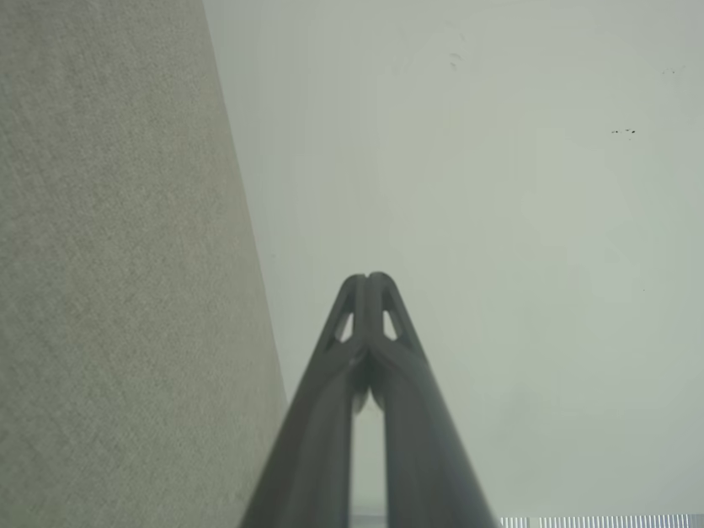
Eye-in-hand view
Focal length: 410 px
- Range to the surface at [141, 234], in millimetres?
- about 243 mm
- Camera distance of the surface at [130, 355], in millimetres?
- about 232 mm
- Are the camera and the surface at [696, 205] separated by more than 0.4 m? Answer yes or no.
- yes
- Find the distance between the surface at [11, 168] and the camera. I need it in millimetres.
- about 161 mm
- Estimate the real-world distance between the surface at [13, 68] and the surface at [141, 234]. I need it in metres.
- about 0.101 m
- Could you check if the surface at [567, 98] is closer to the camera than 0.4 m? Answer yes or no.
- no
